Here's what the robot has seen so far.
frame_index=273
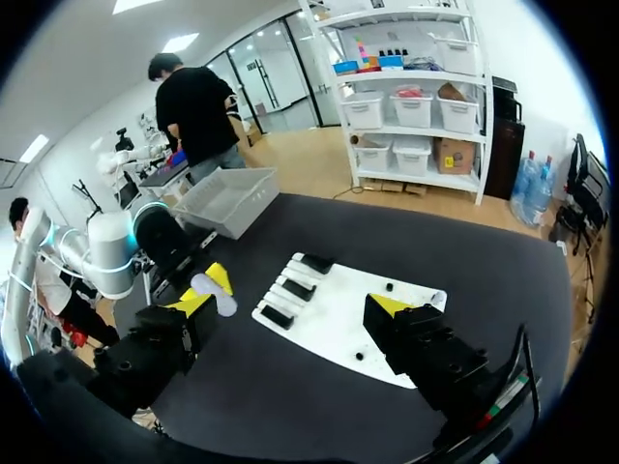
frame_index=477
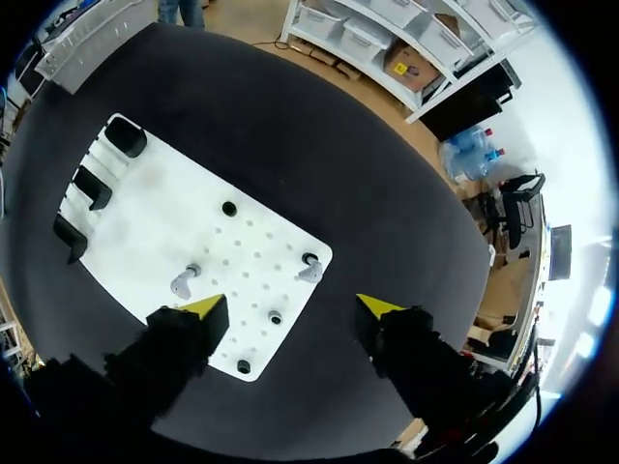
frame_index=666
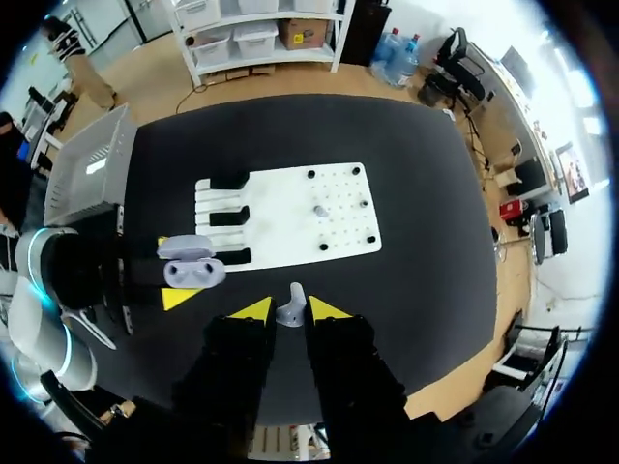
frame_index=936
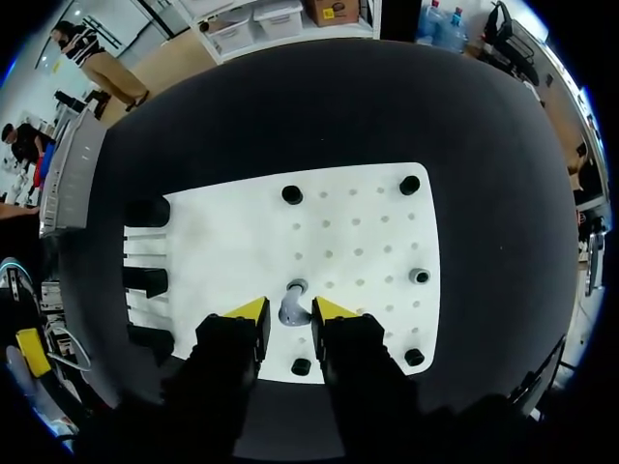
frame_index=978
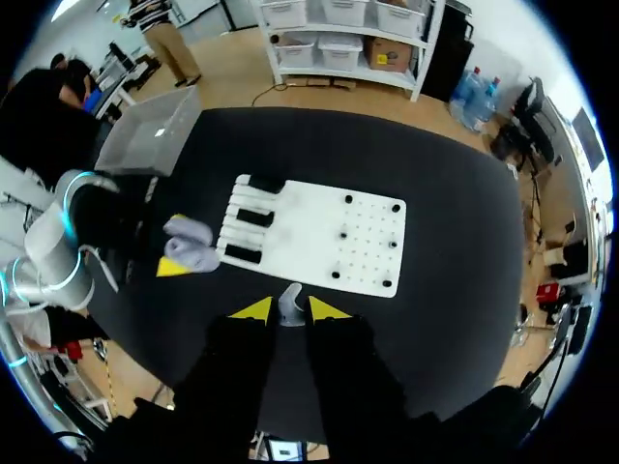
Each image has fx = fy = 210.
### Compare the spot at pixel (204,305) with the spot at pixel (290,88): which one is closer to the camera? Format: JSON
{"answer": "spot at pixel (204,305)"}

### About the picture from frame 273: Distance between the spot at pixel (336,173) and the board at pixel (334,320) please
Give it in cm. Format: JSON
{"answer_cm": 196}

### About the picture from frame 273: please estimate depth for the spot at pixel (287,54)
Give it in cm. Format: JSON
{"answer_cm": 267}

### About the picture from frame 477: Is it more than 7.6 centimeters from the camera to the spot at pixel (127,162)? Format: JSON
{"answer": true}

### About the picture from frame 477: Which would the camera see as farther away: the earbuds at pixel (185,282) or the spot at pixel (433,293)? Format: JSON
{"answer": "spot at pixel (433,293)"}

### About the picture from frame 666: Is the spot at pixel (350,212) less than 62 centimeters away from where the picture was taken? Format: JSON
{"answer": true}

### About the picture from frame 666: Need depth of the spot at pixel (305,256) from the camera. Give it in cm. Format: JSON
{"answer_cm": 31}

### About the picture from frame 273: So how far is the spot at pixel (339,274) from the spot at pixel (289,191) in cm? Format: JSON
{"answer_cm": 183}

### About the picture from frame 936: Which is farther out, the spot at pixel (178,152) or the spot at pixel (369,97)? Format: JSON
{"answer": "spot at pixel (178,152)"}

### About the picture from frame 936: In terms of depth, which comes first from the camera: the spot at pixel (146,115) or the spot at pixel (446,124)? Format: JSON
{"answer": "spot at pixel (446,124)"}

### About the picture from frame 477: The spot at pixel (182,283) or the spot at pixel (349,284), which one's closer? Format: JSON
{"answer": "spot at pixel (182,283)"}

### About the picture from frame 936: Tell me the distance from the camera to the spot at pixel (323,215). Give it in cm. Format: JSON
{"answer_cm": 13}

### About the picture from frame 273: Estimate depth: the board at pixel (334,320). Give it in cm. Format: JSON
{"answer_cm": 29}

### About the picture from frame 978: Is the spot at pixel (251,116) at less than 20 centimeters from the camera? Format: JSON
{"answer": false}

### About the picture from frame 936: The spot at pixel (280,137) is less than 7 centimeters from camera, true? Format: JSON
{"answer": false}

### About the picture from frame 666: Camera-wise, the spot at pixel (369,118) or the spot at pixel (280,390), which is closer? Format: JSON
{"answer": "spot at pixel (280,390)"}

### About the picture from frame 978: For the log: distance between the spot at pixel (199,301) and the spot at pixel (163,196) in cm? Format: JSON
{"answer_cm": 24}

